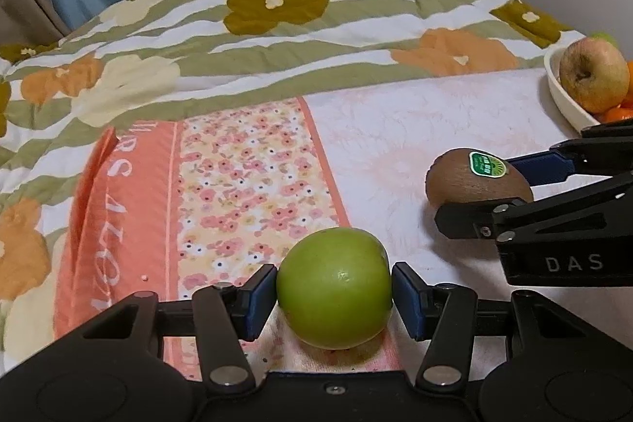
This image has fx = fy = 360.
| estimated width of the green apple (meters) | 0.04 |
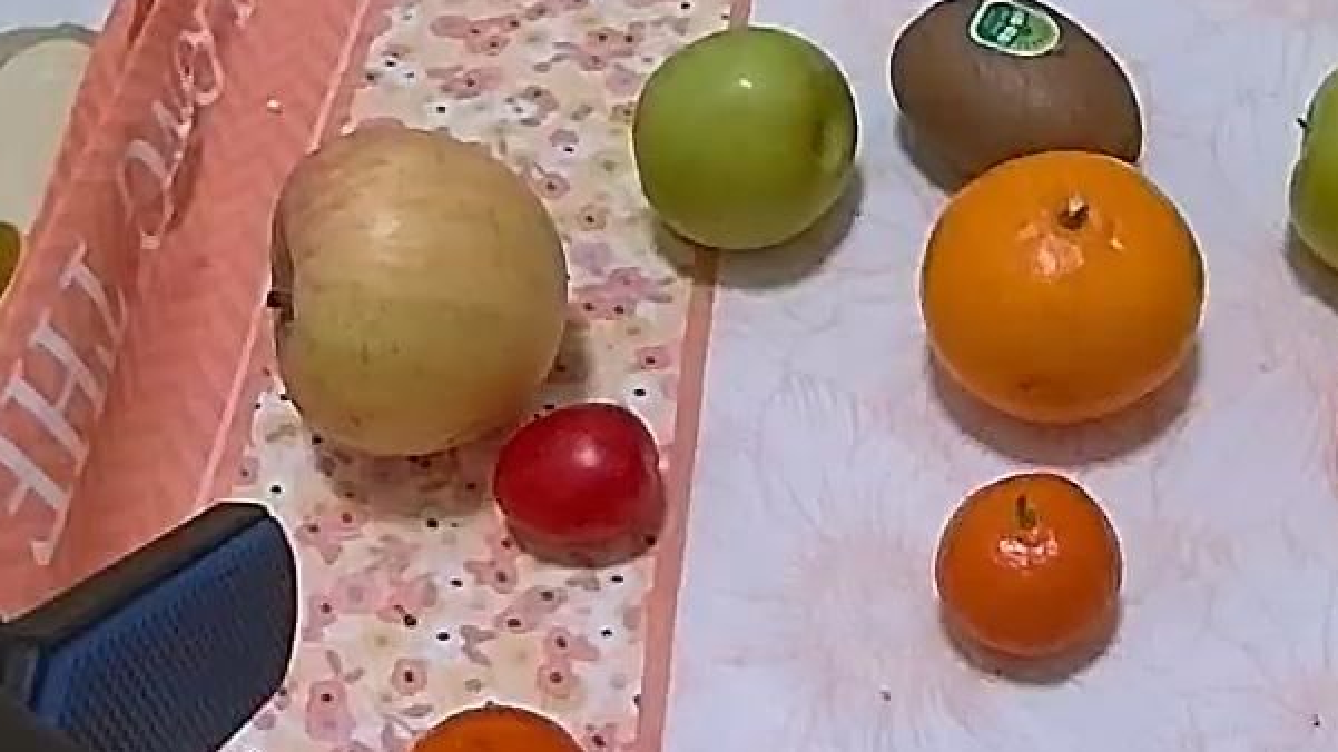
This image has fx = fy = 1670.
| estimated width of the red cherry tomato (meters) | 0.04 |
